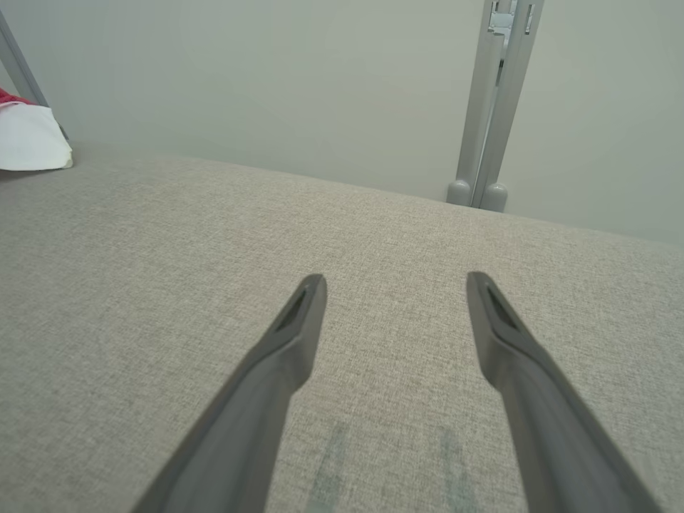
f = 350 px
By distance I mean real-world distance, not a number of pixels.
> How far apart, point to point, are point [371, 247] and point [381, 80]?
The 3D distance between point [371, 247] and point [381, 80] comes to 38.0 cm.
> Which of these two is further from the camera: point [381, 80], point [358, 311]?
Depth comparison of point [381, 80] and point [358, 311]: the farther is point [381, 80].
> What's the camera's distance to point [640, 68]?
Looking through the camera, point [640, 68] is about 38.7 cm away.
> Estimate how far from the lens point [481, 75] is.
Measured from the camera, point [481, 75] is 46.4 cm away.
